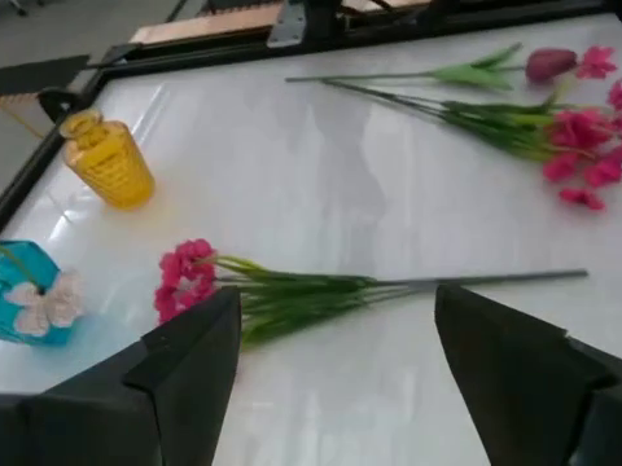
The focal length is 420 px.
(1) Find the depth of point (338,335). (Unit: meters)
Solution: 0.332 meters.
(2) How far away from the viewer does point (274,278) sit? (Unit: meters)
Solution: 0.356 meters.
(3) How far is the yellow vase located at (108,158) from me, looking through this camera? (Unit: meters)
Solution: 0.431 meters.
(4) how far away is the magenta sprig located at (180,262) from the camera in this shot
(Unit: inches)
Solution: 14.8 inches.
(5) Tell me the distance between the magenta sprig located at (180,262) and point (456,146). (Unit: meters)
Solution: 0.299 meters.
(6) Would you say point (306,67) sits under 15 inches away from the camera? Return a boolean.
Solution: False
